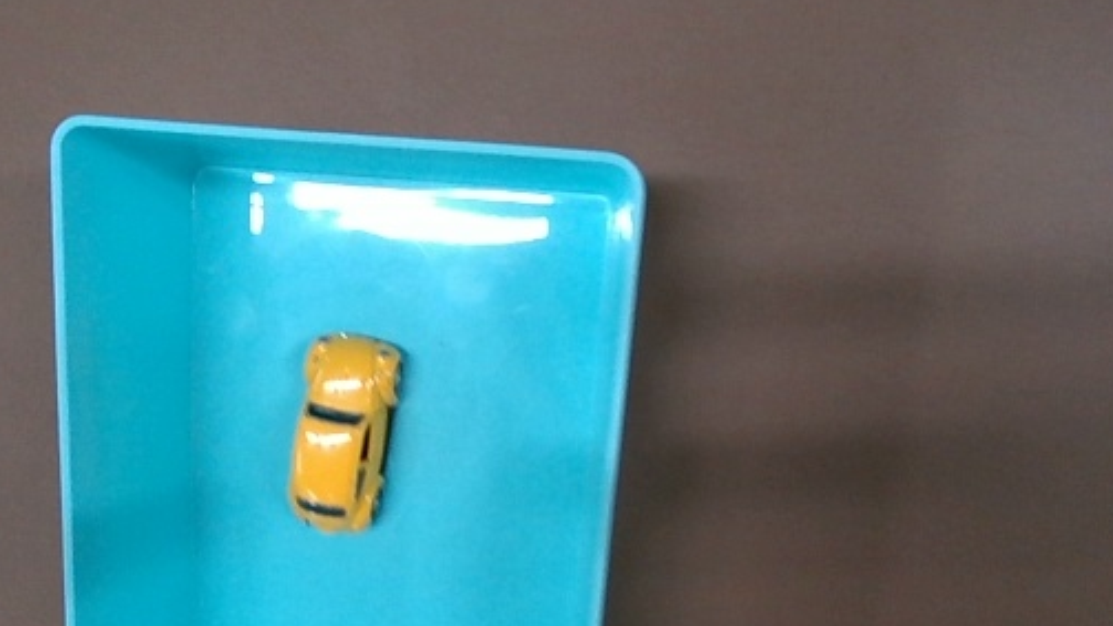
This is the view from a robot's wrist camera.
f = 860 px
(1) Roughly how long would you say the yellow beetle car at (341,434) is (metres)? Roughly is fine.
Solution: around 0.10 metres
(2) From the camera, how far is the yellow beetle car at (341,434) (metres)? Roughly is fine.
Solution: around 0.43 metres
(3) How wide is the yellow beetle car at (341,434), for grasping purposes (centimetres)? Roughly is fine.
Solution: around 4 centimetres
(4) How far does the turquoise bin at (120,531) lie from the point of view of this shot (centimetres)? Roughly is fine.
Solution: around 40 centimetres
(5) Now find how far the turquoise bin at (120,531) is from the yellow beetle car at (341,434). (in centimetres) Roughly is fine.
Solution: around 11 centimetres
